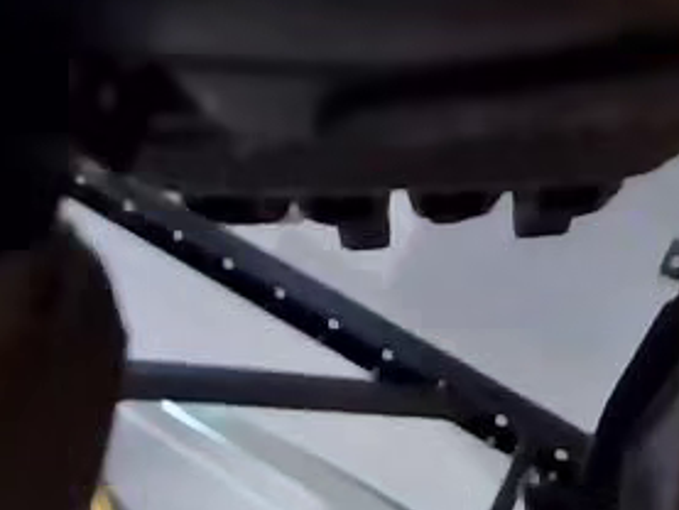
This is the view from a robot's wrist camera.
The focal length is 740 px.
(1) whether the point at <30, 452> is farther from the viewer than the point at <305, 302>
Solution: no
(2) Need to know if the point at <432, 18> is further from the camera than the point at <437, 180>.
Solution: no
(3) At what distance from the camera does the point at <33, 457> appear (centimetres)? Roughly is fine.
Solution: around 5 cm
